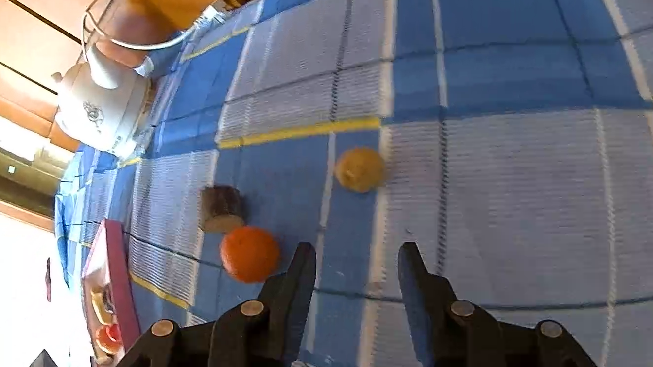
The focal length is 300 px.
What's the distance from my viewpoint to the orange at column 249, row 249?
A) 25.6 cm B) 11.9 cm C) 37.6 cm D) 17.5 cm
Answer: D) 17.5 cm
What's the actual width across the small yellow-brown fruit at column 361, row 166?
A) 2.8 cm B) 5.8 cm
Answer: A) 2.8 cm
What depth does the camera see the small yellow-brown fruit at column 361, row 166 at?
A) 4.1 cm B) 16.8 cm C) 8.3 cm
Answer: B) 16.8 cm
